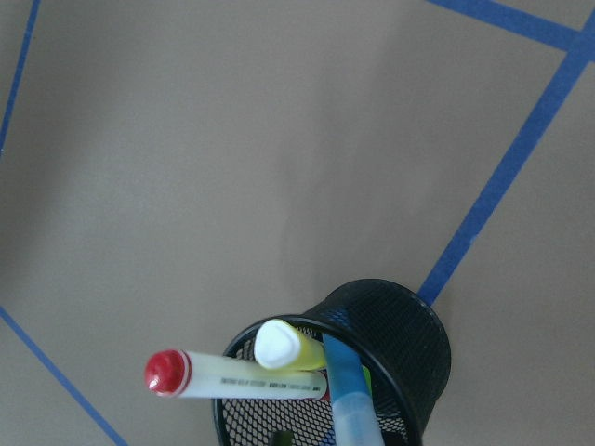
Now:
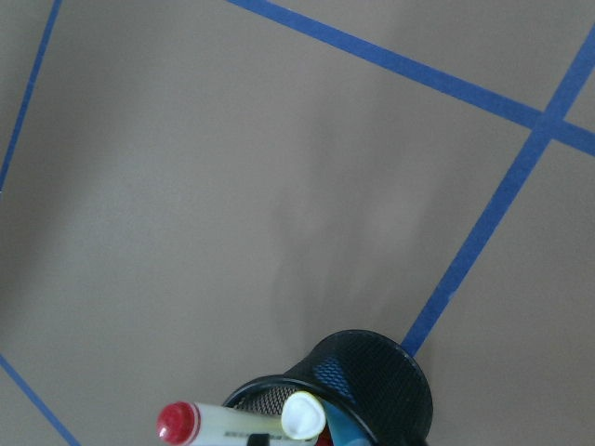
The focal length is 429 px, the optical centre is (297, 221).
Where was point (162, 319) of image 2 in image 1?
[167, 274]
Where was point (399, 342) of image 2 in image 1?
[415, 291]
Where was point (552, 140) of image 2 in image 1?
[590, 63]
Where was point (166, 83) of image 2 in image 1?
[167, 24]
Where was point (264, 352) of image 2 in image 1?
[273, 305]
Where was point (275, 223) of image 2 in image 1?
[283, 169]
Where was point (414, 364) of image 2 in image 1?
[431, 313]
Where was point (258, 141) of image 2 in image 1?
[265, 82]
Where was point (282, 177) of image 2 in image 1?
[290, 119]
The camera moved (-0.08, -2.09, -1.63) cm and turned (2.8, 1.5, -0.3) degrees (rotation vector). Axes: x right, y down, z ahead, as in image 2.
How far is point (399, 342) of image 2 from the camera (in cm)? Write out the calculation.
Same point in image 1: (415, 291)
Lens distortion: small
Without the rotation = (415, 291) rotated by (-2.8, -1.5, 0.3) degrees = (404, 313)
Disparity in y = 313 - 342 = -29 px
Pixels from centre = 313 - 221 = 92 px
Depth = (focal length · move down - pixels from centre · move ahead) / disparity = (429 · (-2.09) - 92 · (-1.63)) / (-29) = (-896.61 - (-149.96)) / (-29) = -746.65 / (-29) = 25.7 cm
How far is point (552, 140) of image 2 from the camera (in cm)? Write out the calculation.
Same point in image 1: (590, 63)
Lens distortion: small
Without the rotation = (590, 63) rotated by (-2.8, -1.5, 0.3) degrees = (570, 90)
Disparity in y = 90 - 140 = -50 px
Pixels from centre = 90 - 221 = -131 px
Depth = (focal length · move down - pixels from centre · move ahead) / disparity = (429 · (-2.09) - (-131) · (-1.63)) / (-50) = (-896.61 - 213.53) / (-50) = -1110.14 / (-50) = 22.2 cm
